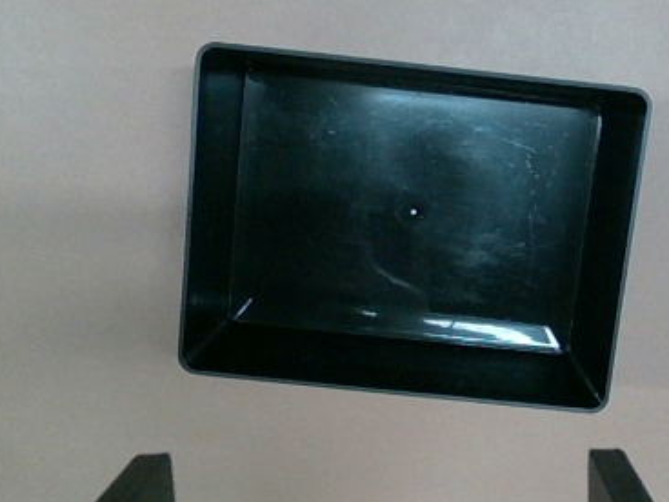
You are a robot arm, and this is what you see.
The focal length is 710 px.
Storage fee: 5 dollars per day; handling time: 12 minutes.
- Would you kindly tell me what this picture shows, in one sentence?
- An empty black rectangular tray lies on a plain beige surface, with two dark gripper tips visible at the bottom edge.
- Could you check if the surface at x=251, y=275 is closer to the camera than 320 millimeters? Reply YES or NO.
- NO.
- Checking: how far is the box @ x=415, y=231 from my camera right now? In millimeters, please. Tell me briefly.
- Somewhere near 605 millimeters.
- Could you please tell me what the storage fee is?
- The storage fee is 5 dollars per day.
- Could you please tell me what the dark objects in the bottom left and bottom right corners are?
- They appear to be the tips of the gripper's fingers.
- distance the surface at x=100, y=53 and the box @ x=415, y=231
In millimeters, please. Tell me briefly.
- roughly 305 millimeters
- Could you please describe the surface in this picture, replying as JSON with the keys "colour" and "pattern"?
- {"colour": "beige", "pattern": "plain"}
